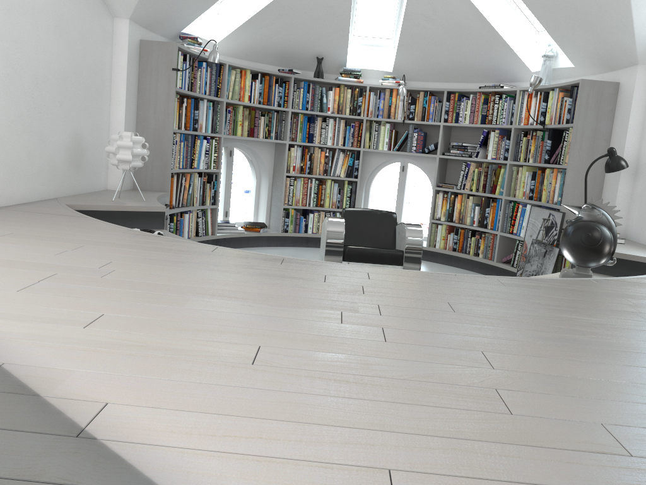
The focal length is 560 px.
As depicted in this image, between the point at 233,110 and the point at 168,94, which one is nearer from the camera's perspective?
the point at 168,94

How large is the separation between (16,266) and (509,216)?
5.08m

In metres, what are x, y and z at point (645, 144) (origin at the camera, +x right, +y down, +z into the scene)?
(2.72, -0.68, 4.71)

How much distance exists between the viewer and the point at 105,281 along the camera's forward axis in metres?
1.96

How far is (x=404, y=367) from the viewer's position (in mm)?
1413

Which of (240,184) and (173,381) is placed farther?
(240,184)

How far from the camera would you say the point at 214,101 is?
6.07 metres

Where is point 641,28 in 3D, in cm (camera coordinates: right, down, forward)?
(243, -150, 427)

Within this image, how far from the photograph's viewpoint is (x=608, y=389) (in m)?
1.39

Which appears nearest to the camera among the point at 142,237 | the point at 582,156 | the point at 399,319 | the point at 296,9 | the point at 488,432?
the point at 488,432

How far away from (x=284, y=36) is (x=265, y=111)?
35.4 inches

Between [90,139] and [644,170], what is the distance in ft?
15.1

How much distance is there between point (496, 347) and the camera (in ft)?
5.37

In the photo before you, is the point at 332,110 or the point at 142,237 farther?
the point at 332,110

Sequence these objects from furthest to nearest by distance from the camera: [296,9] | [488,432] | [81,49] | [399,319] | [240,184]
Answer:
1. [240,184]
2. [296,9]
3. [81,49]
4. [399,319]
5. [488,432]

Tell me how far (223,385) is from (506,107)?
553 cm

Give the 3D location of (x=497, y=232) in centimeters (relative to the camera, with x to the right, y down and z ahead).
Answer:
(191, 7, 612)

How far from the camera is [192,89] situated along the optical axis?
218 inches

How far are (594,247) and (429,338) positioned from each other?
2.28 metres

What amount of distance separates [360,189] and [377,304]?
5.35 m

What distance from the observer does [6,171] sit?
11.3 feet

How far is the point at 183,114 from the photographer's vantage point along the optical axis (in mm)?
5442

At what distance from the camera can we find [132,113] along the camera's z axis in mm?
5076
